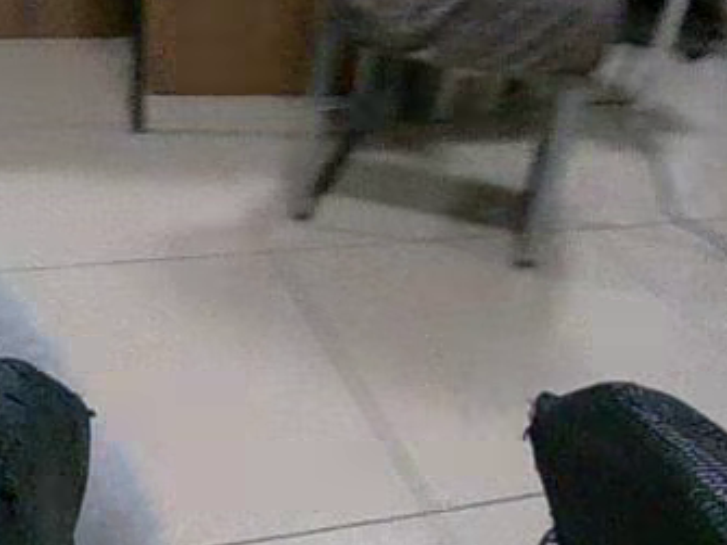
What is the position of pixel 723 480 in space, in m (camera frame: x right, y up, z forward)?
(0.029, -0.017, 0.075)

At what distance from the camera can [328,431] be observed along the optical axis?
3.203 ft

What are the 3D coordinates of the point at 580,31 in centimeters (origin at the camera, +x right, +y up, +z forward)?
(27.1, 30.4, 119.2)

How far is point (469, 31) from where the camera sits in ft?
3.982

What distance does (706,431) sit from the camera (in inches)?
3.26

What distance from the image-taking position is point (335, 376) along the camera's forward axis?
1.064 meters

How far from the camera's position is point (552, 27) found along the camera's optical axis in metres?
1.195

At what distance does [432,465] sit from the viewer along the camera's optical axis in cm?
95.5

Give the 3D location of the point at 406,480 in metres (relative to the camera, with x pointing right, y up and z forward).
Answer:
(0.044, -0.219, 0.930)

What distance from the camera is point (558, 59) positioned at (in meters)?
1.209

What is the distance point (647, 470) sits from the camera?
80 millimetres

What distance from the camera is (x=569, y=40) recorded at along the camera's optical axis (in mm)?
1196

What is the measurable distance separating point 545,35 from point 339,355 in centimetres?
49.1
